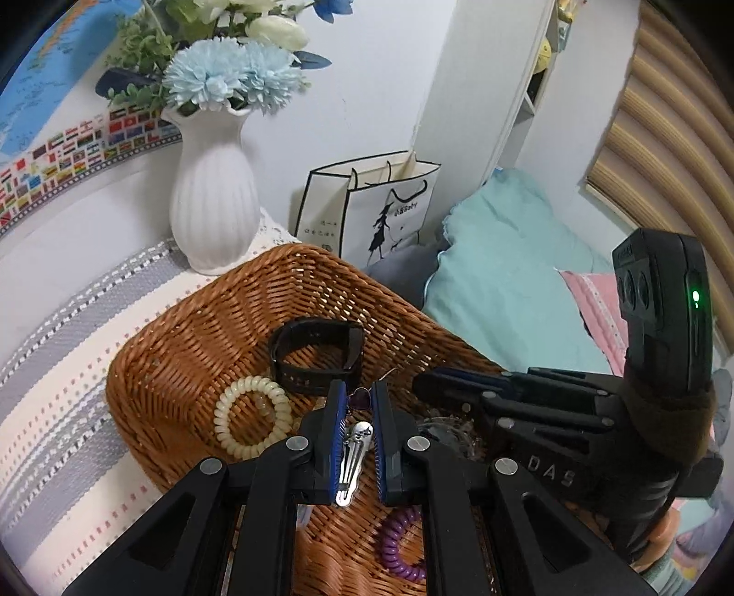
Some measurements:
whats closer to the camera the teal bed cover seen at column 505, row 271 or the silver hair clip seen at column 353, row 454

the silver hair clip

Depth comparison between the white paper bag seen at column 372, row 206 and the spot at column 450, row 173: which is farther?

the spot at column 450, row 173

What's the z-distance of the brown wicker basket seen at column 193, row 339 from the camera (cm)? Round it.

approximately 17 centimeters

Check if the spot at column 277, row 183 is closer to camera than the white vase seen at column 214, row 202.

no

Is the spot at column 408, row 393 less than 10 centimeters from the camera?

no

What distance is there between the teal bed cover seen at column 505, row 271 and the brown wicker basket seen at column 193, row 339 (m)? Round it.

approximately 0.37 meters

